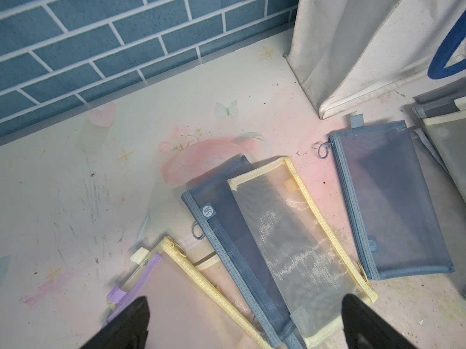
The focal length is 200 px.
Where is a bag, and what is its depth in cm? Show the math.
Location: (314, 273)
Opposite edges: (266, 265), (332, 231)
Size in the image = sqrt((332 - 266)^2 + (265 - 231)^2) = 74 px
Real size: about 11.0 cm
Distance = focal length * real size / size in the image = 200 * 11.0 / 74 = 29.7 cm
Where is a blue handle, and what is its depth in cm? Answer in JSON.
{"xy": [450, 41], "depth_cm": 22.4}
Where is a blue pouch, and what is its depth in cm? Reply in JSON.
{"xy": [209, 200], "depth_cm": 30.7}
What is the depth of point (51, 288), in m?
0.29
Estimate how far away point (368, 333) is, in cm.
7.1
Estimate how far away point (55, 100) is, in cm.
32.3
